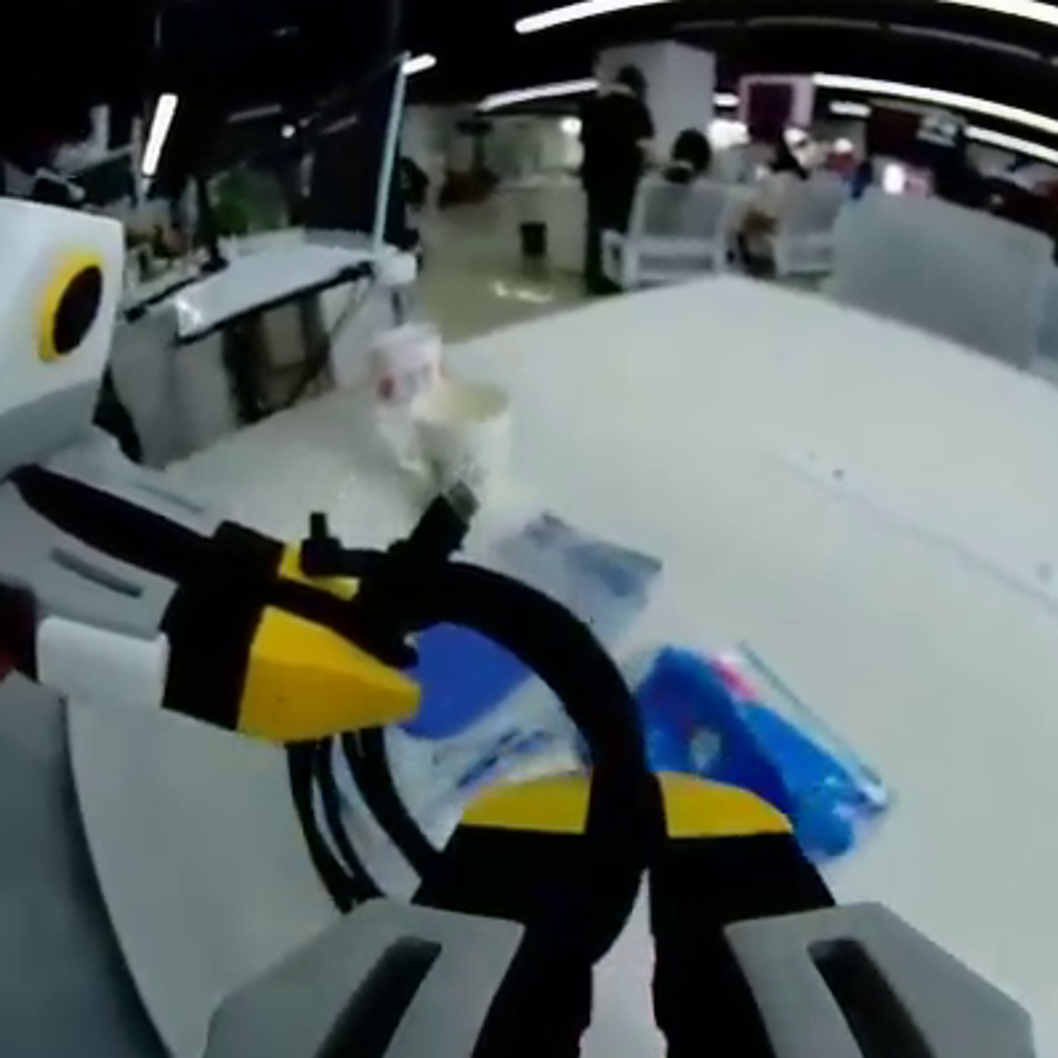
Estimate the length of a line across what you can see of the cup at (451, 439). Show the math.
Actual size ≈ 6.1 cm
Opposite edges: (418, 439), (509, 439)
Size in the image = 509 - 418 = 91 px
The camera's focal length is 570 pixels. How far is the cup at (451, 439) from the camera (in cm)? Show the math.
Depth = focal length × actual size / size in the image = 570 × 6.1 / 91 = 38.2 cm
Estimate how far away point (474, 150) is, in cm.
426.5
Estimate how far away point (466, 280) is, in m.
3.928
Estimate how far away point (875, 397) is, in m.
0.585
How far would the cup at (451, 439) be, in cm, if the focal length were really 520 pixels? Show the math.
Depth = focal length × actual size / size in the image = 520 × 6.1 / 91 = 34.9 cm
